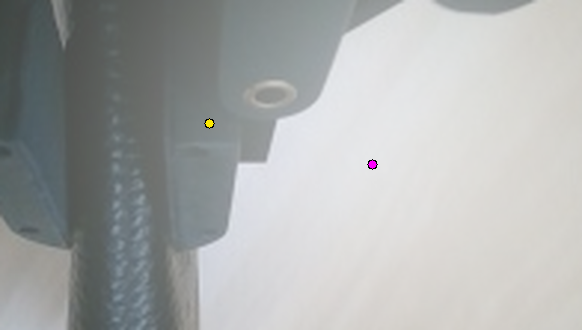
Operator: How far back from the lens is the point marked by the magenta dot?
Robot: about 9.9 inches
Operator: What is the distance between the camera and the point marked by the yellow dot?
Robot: about 3.1 inches
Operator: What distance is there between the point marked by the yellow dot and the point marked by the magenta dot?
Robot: about 7.0 inches
